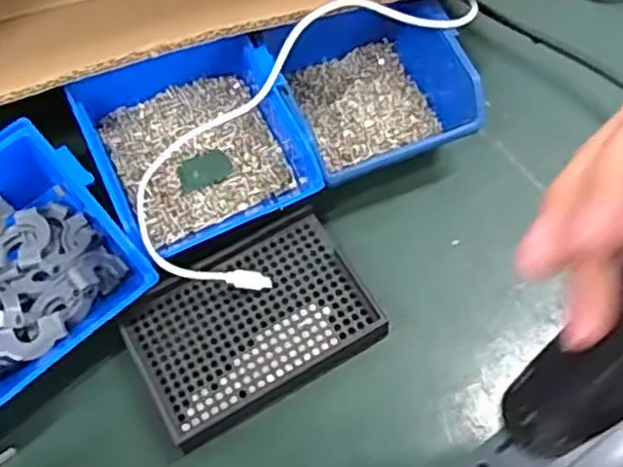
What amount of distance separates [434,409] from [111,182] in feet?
0.722

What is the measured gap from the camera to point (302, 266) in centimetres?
43.5

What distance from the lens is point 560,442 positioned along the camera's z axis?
266 mm

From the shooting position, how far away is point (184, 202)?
0.453 meters

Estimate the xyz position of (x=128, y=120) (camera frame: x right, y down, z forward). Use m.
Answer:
(-0.119, -0.074, 0.466)

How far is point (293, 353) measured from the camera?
0.413 meters

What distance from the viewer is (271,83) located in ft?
1.408

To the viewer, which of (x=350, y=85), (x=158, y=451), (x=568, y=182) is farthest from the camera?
(x=350, y=85)

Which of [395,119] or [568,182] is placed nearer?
[568,182]

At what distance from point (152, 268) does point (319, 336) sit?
0.103 metres

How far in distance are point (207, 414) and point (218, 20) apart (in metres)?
0.276

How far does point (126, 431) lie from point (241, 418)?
68 mm

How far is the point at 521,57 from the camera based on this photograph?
51.0cm

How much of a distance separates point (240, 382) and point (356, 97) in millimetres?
207

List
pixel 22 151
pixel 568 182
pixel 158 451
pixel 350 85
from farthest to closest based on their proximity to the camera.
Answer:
pixel 350 85
pixel 22 151
pixel 158 451
pixel 568 182

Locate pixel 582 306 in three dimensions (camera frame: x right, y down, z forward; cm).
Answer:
(7.8, 2.1, 21.0)

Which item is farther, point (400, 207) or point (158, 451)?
point (400, 207)

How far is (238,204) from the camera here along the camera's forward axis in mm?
451

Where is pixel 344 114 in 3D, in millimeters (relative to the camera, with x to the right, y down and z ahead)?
(22, -80, 485)

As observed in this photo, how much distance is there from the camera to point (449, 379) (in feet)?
1.327

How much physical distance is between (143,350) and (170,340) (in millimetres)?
17

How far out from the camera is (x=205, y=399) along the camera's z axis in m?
0.403

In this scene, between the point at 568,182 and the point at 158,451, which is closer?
the point at 568,182
